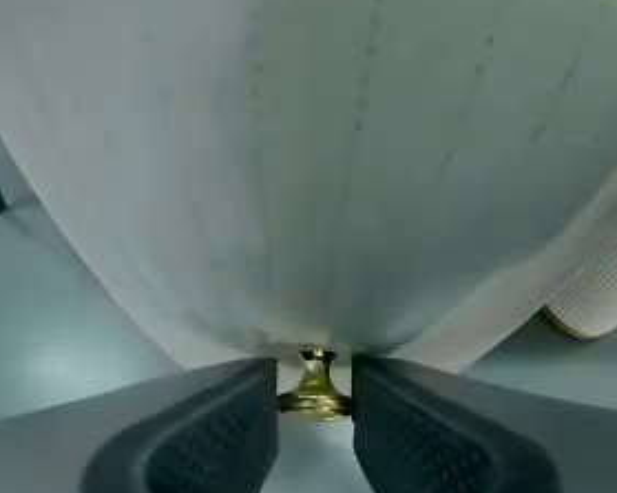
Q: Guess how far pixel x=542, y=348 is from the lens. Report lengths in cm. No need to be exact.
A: 73 cm.
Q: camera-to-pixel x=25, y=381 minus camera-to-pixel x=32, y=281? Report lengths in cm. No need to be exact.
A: -14 cm.
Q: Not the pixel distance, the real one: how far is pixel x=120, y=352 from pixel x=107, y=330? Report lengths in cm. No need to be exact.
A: 7 cm.
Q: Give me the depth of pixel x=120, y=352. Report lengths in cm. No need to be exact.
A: 71 cm.
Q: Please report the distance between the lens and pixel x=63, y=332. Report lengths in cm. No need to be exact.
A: 71 cm.
